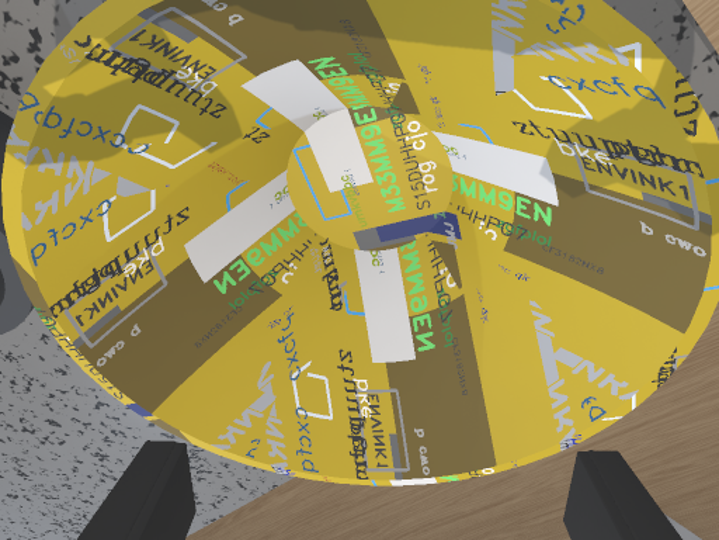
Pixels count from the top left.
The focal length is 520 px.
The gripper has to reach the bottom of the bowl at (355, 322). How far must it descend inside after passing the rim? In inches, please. Roughly 3.2 inches
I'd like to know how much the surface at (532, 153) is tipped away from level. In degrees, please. Roughly 51 degrees
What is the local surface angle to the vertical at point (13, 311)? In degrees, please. Roughly 90 degrees
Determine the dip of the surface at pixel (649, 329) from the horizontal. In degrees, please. Roughly 56 degrees
